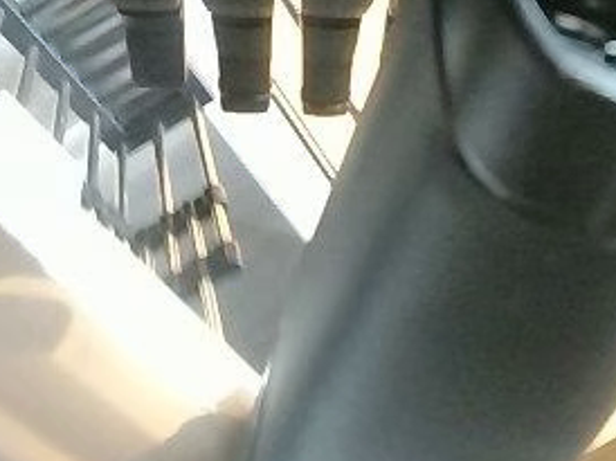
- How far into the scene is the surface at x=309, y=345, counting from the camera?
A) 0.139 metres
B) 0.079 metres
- B
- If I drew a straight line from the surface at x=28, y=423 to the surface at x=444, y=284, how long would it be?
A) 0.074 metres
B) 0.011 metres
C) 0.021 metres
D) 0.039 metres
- A
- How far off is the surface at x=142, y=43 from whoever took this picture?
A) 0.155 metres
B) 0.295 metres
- A
